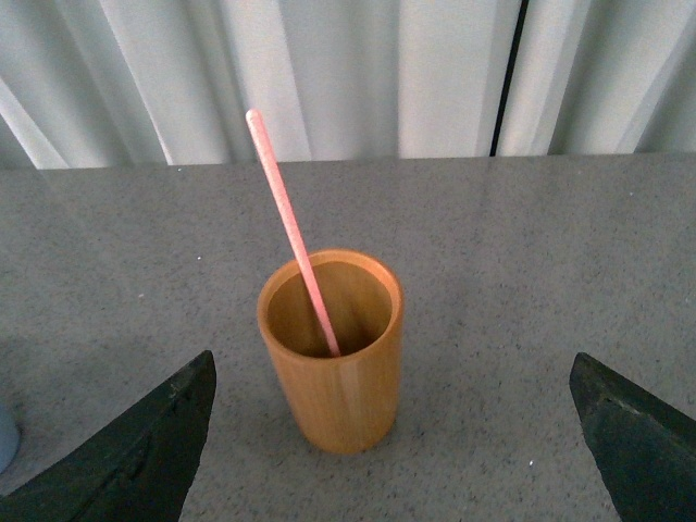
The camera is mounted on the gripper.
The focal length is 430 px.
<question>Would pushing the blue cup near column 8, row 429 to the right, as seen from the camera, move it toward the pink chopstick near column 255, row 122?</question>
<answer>Yes</answer>
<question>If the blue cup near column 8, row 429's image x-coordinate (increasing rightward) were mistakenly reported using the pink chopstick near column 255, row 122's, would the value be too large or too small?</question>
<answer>Too large</answer>
